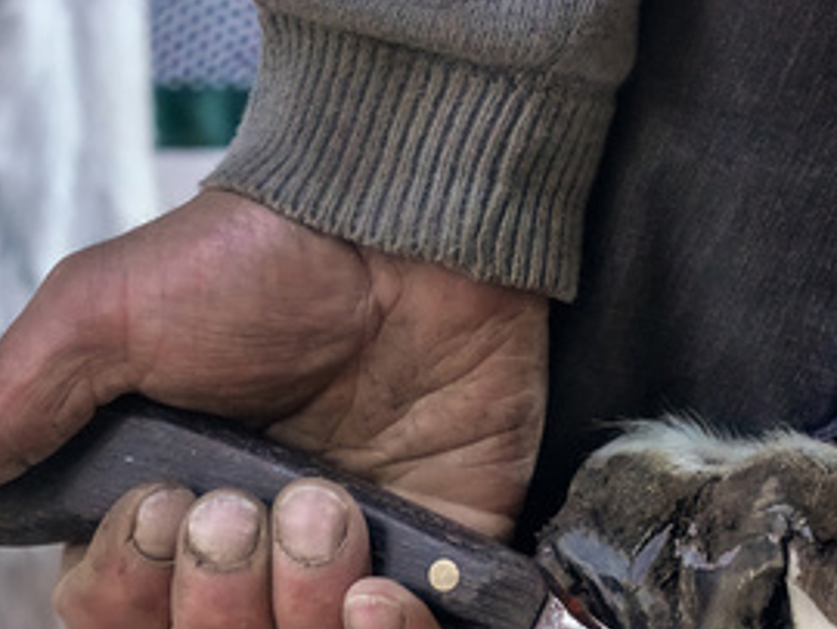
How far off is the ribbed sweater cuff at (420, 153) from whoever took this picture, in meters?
0.655 metres.
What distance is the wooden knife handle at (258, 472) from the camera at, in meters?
0.654 metres.
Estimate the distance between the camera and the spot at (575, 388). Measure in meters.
0.704 metres.
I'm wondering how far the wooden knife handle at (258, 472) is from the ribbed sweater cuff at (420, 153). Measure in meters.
0.077 metres.
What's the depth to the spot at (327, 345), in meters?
0.682 metres.
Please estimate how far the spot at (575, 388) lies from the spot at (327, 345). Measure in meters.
0.061 metres.
